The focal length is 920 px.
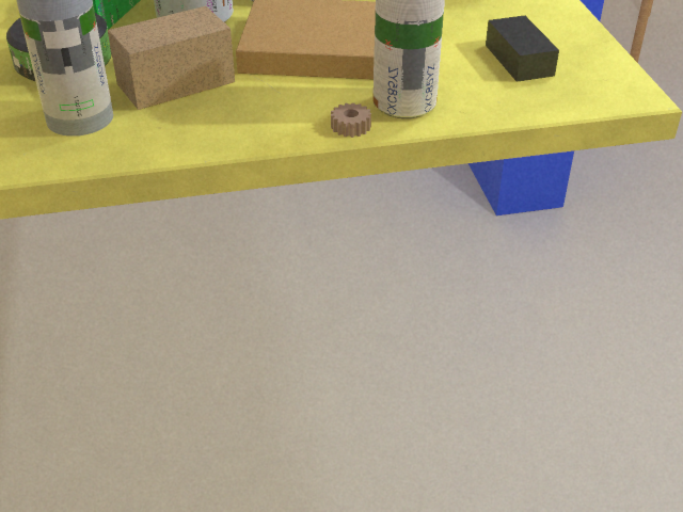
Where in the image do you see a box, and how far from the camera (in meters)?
[308,38], 0.808 meters

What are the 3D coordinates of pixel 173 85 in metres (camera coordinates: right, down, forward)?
(-0.139, -0.141, 0.764)

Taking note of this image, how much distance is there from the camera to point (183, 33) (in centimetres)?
75.2

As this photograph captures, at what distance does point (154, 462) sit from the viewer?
163.6 centimetres

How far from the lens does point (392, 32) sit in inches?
27.56

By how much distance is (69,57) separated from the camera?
0.687m

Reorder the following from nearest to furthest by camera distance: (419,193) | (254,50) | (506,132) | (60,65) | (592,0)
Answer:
(60,65), (506,132), (254,50), (592,0), (419,193)

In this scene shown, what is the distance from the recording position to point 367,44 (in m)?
0.800

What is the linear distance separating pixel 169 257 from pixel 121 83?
130.9 centimetres

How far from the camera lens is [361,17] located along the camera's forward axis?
0.840 m

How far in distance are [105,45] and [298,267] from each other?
1258 mm

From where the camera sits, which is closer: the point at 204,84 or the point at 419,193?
the point at 204,84

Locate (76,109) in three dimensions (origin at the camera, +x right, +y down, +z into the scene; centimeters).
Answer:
(-20.6, -11.4, 71.5)

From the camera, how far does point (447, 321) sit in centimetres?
190.7

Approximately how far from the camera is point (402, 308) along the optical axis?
193.6cm

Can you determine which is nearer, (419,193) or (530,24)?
(530,24)

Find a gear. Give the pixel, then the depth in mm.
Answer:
(350, 120), 726 mm

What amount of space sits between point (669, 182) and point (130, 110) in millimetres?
1816

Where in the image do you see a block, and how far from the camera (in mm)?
[522,48], 789 mm

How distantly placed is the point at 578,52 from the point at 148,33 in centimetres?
38.3
